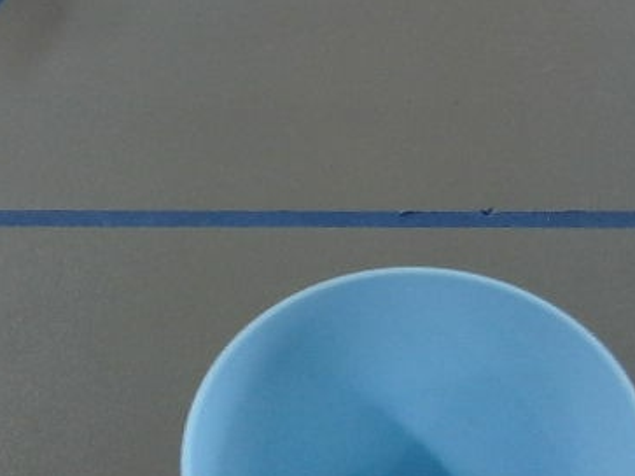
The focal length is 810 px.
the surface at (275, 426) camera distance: 16.1 cm
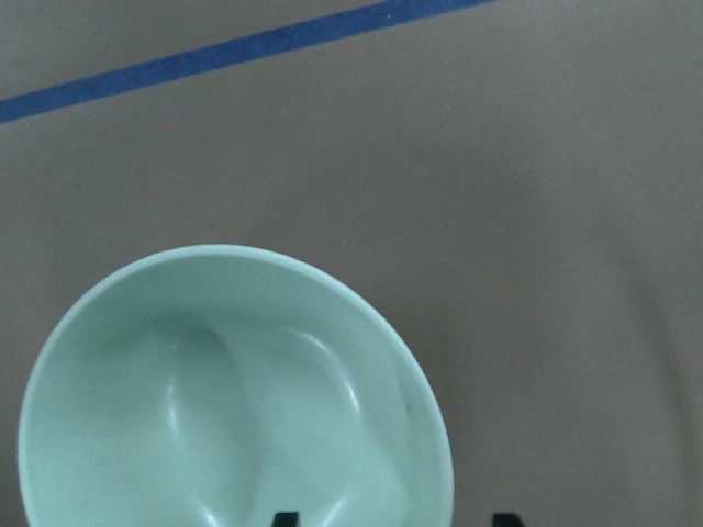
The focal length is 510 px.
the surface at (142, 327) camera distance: 18.1 cm
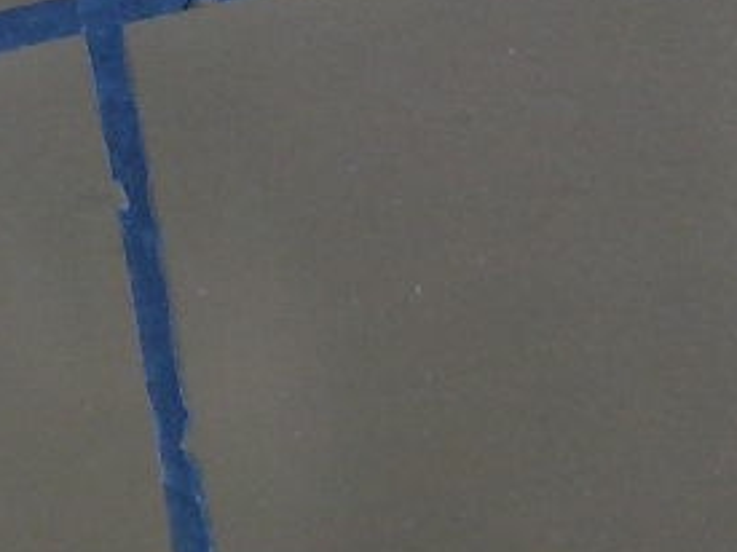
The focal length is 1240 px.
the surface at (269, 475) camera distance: 29.1 cm
